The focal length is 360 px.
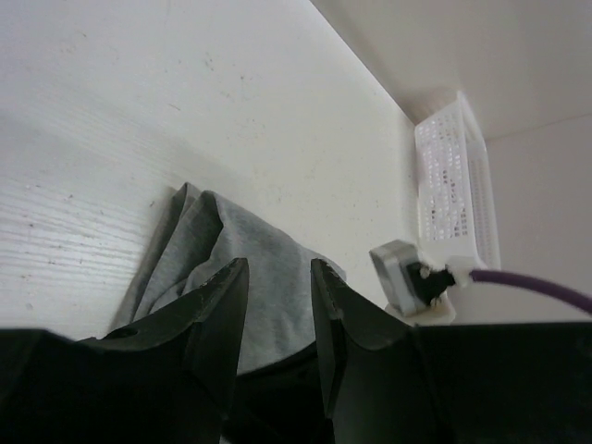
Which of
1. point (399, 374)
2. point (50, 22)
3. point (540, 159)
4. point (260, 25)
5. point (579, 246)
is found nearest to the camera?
point (399, 374)

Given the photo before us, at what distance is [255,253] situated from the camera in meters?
0.298

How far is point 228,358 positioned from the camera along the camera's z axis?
11.2 centimetres

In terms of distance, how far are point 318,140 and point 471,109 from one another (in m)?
0.482

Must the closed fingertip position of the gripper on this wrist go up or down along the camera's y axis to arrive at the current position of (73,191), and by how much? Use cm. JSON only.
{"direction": "up", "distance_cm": 3.9}

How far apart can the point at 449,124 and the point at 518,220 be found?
0.288 m

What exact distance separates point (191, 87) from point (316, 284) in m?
0.259

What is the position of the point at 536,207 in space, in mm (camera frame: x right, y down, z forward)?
(538, -42, 774)

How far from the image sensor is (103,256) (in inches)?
9.22

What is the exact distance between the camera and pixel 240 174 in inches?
13.54

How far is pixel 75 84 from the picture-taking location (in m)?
0.236

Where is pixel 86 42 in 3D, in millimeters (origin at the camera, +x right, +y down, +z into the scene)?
(-140, -128, 246)

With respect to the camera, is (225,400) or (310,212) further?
(310,212)

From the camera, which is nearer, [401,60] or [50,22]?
[50,22]

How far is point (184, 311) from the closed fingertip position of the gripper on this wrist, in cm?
6.4

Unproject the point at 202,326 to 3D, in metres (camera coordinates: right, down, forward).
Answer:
(-0.020, 0.022, 0.082)

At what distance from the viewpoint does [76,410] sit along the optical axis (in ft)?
0.134

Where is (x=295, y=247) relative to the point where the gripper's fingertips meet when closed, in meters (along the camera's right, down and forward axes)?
(0.011, 0.002, 0.180)

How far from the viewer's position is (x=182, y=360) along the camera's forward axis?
67mm

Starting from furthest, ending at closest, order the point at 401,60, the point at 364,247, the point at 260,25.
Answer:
the point at 401,60 > the point at 364,247 > the point at 260,25

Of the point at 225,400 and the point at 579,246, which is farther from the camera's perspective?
the point at 579,246

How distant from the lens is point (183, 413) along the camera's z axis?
69 mm

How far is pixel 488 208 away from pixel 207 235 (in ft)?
2.463

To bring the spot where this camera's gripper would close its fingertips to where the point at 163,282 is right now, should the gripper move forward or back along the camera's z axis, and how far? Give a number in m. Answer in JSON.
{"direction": "forward", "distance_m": 0.108}

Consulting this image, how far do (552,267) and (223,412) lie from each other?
0.836 metres

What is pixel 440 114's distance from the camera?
2.353 ft

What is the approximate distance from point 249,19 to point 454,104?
0.477 m
